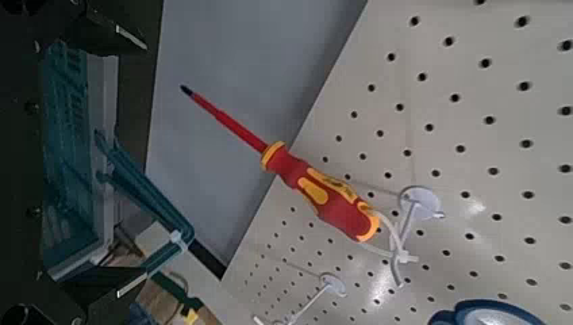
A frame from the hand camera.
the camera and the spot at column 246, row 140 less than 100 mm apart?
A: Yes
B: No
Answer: B
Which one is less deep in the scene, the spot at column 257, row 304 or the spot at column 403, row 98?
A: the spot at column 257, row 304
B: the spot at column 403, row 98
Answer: B
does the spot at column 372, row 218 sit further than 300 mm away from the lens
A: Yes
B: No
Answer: B
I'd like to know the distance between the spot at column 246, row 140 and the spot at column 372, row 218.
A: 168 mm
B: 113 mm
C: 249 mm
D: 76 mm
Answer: B
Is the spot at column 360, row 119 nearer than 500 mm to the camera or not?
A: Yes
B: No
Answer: A
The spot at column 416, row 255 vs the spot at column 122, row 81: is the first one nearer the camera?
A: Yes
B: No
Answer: A
